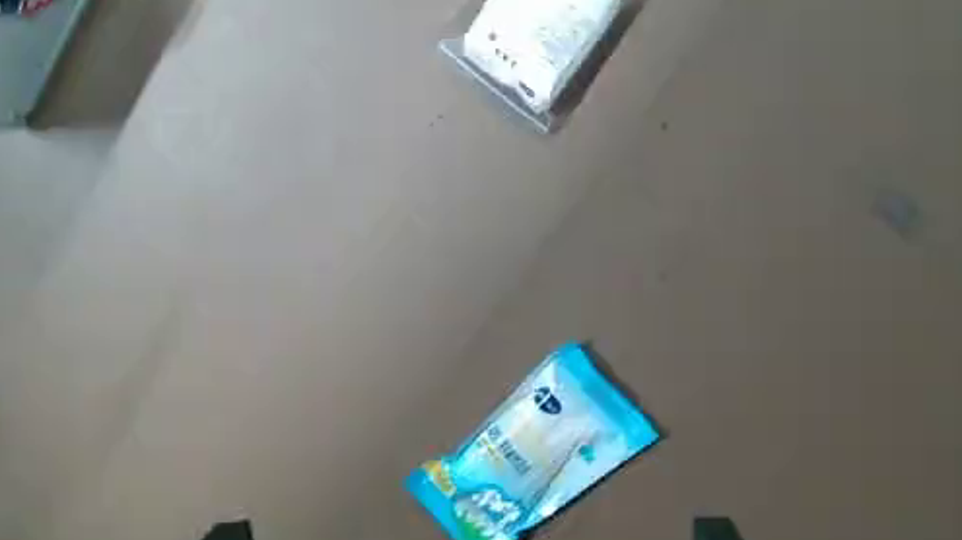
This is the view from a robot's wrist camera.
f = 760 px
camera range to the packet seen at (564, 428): 546 mm
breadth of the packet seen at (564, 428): 87 mm
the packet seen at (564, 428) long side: 171 mm
